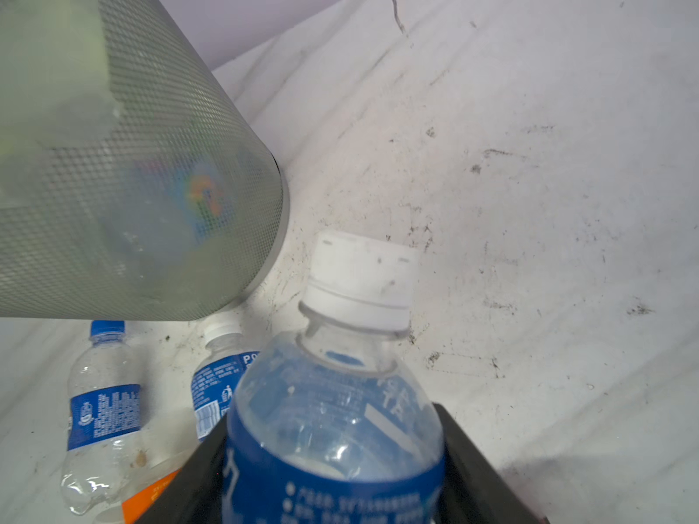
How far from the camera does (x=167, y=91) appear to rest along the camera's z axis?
15.7cm

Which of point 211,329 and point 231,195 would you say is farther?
point 211,329

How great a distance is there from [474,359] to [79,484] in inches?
13.28

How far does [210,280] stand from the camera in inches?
9.38

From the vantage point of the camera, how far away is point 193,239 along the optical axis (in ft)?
0.658

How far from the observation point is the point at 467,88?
0.942 ft

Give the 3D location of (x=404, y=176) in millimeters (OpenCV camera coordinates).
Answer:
(51, -77, 283)

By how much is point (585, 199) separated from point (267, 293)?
0.920 ft

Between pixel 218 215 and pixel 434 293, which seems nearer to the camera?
pixel 218 215

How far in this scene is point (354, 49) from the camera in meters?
0.339

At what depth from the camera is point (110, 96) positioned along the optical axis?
0.105 m

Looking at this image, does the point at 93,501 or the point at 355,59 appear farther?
the point at 355,59

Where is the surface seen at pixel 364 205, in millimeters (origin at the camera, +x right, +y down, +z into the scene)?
(13, -53, 288)

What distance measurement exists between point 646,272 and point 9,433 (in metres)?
0.682

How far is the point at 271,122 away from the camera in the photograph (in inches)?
13.75

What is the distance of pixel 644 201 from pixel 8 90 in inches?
13.59

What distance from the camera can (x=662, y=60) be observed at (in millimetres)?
245
